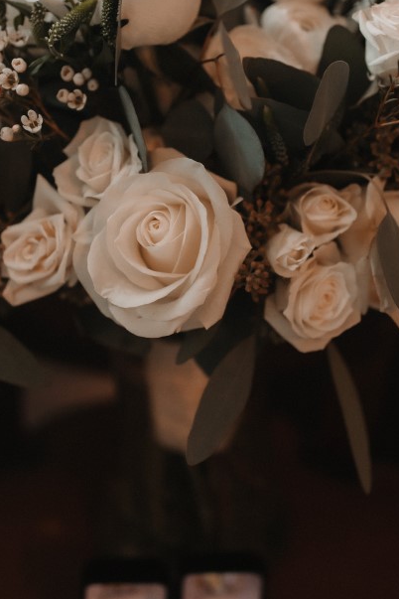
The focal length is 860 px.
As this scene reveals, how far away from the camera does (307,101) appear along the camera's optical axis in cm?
53

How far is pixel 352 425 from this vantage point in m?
0.60

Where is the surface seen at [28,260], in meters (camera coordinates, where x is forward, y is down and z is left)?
(0.53, -0.02, 0.11)

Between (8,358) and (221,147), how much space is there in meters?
0.21

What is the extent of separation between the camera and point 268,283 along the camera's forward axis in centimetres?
53

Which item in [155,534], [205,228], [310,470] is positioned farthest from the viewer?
[310,470]

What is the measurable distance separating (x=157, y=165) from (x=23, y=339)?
1.92ft

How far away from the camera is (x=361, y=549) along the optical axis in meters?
0.92

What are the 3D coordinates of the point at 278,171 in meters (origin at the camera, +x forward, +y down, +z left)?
(0.53, -0.08, -0.05)

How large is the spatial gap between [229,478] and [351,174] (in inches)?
15.0

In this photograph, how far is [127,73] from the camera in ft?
1.82

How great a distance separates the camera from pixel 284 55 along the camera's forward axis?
0.54 meters

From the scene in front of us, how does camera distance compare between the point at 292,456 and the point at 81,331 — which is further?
the point at 292,456

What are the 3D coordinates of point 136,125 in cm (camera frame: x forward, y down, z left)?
(50, -10, 4)

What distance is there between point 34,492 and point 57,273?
1.61ft

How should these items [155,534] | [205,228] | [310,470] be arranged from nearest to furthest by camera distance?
[205,228]
[155,534]
[310,470]

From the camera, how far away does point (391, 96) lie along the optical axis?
20.4 inches

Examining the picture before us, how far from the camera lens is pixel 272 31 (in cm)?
56

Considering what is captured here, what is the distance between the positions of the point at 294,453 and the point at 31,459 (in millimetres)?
308

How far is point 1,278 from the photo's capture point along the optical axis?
1.98 ft

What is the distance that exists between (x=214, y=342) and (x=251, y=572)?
269 millimetres

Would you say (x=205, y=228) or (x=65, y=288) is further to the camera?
(x=65, y=288)
